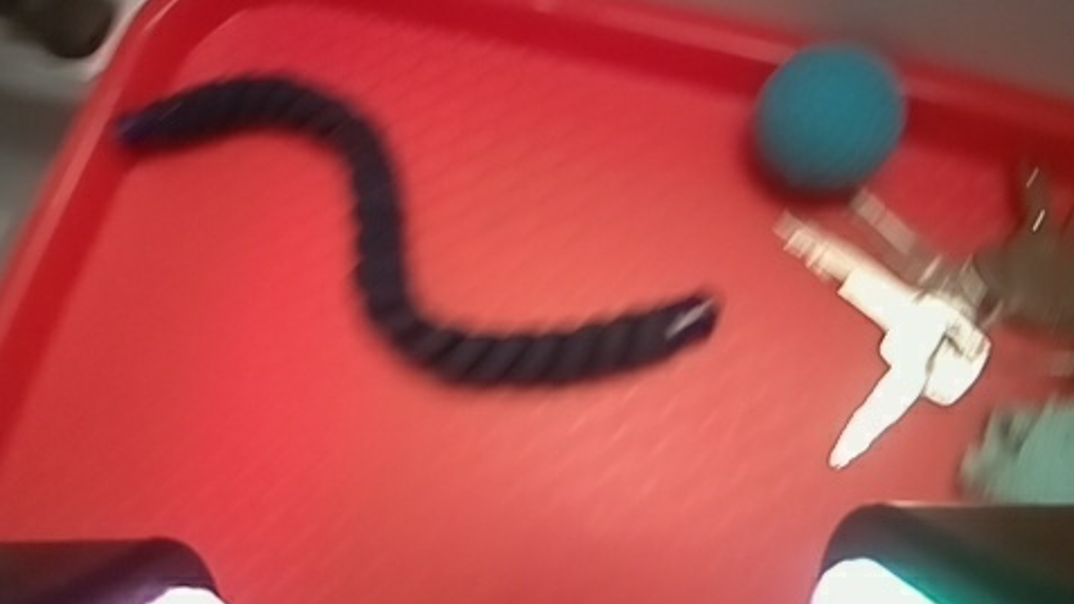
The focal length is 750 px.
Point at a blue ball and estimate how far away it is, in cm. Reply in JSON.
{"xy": [829, 109], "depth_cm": 19.8}
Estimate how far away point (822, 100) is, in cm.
19.9
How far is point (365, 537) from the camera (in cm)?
21.5
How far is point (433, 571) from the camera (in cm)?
21.0
